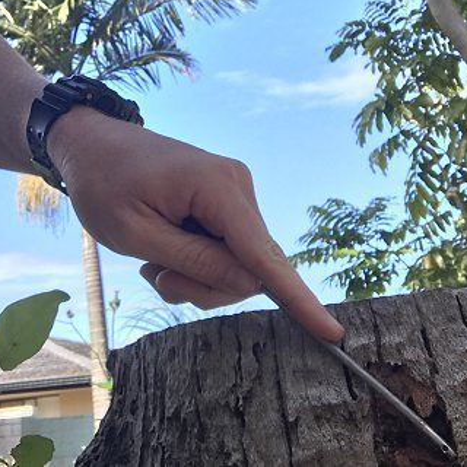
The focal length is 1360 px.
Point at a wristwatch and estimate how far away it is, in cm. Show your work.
Position in the image: (62, 105)
Opposite edges: (29, 151), (107, 86)
Apparent size = sqrt((107 - 29)^2 + (151 - 86)^2) = 102 px
Actual size ≈ 5.5 cm
Distance = focal length * actual size / apparent size = 1360 * 5.5 / 102 = 73.3 cm
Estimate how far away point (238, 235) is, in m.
0.653
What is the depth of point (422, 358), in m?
0.701
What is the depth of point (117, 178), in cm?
68.8
